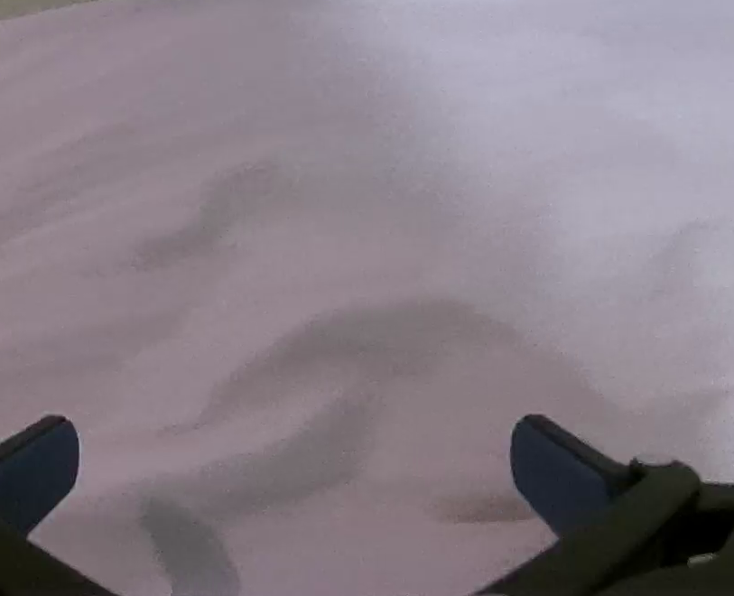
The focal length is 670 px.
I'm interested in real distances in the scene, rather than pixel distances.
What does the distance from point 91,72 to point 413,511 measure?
0.25 meters

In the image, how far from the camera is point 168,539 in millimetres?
175

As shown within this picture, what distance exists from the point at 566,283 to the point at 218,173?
0.471 ft

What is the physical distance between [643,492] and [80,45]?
336mm

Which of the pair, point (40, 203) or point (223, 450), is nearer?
point (223, 450)

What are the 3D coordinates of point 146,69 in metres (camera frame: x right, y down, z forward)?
(-0.107, -0.112, 0.300)

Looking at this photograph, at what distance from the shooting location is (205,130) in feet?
0.91

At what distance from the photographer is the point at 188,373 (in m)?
0.21

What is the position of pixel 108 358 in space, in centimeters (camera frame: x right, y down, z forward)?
(-8.5, 2.1, 20.9)

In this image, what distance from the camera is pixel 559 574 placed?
65 millimetres

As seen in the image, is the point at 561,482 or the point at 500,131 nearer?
the point at 561,482

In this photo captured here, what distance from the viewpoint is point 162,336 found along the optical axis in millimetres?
216

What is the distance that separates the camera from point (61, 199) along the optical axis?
0.25 meters

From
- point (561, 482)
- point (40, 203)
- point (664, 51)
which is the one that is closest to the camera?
point (561, 482)

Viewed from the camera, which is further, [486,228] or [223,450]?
[486,228]

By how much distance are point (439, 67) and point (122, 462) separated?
0.23 m

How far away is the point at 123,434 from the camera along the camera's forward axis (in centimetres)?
19.3

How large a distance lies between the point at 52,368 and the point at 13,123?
14.0cm

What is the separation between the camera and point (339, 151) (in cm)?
27.6

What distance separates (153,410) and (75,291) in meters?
0.06

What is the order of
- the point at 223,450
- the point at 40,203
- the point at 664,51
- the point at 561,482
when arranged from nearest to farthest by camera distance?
the point at 561,482 → the point at 223,450 → the point at 40,203 → the point at 664,51

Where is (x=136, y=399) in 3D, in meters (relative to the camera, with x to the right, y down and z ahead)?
(-0.072, 0.033, 0.201)

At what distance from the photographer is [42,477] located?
106 millimetres
